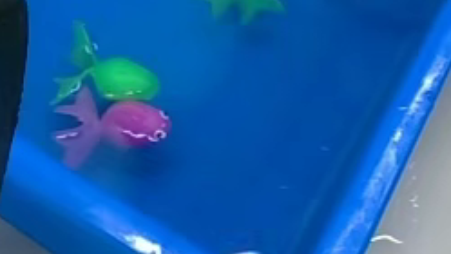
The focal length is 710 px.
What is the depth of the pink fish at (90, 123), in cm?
23.7
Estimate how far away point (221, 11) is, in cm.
28.5
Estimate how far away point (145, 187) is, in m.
0.235
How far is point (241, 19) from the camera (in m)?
0.284
